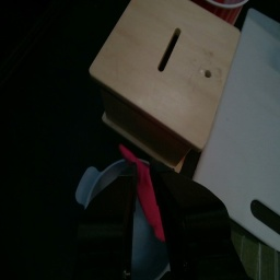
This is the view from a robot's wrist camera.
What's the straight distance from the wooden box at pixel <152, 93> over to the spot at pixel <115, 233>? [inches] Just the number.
6.5
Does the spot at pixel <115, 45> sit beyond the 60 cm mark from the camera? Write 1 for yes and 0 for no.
0
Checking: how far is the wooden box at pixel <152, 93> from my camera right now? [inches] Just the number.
8.5
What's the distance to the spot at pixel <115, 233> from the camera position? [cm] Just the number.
7.0
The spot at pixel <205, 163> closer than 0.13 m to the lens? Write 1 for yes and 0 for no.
0
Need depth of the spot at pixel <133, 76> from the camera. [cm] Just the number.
22.2
